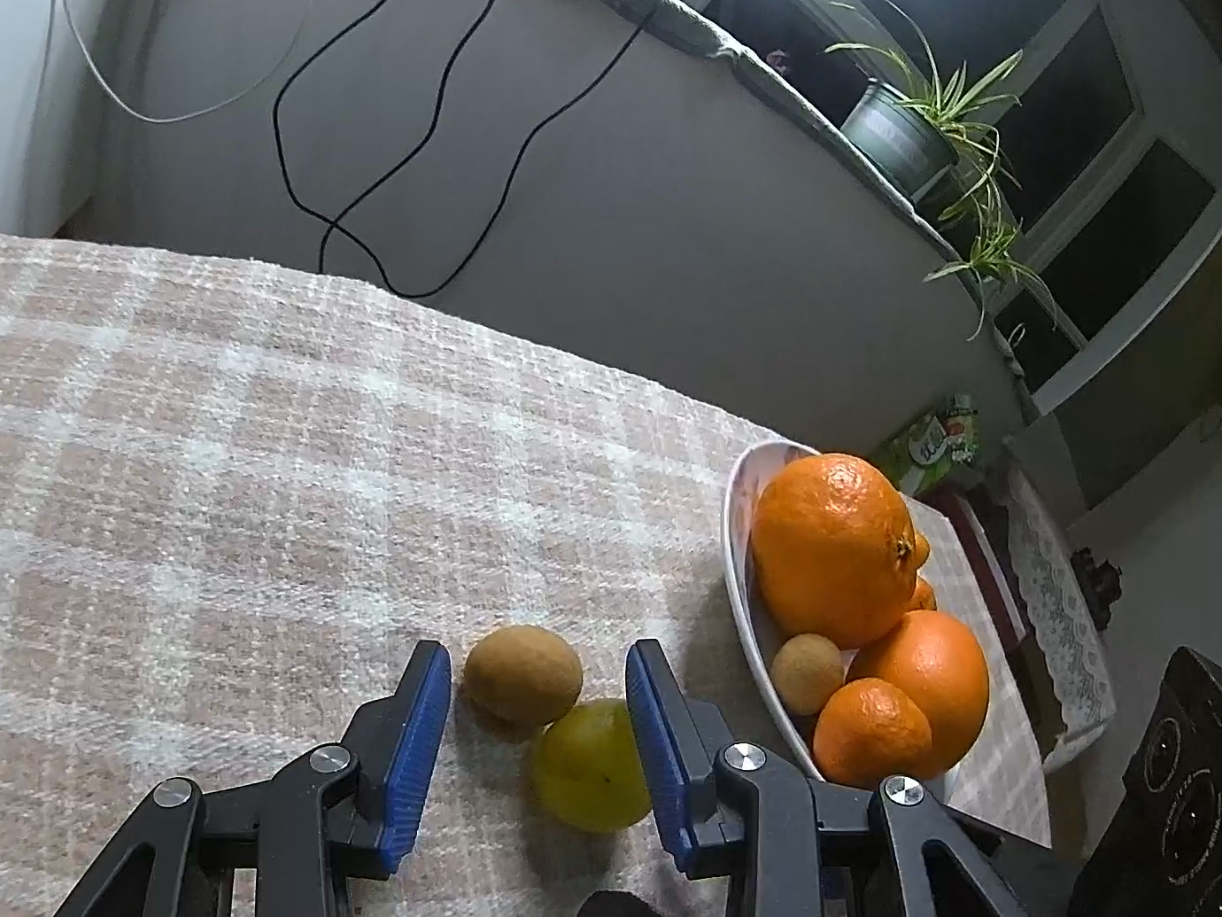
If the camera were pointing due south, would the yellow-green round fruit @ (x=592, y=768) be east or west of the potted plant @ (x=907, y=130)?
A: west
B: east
B
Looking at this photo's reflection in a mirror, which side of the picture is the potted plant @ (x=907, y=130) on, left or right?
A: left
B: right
A
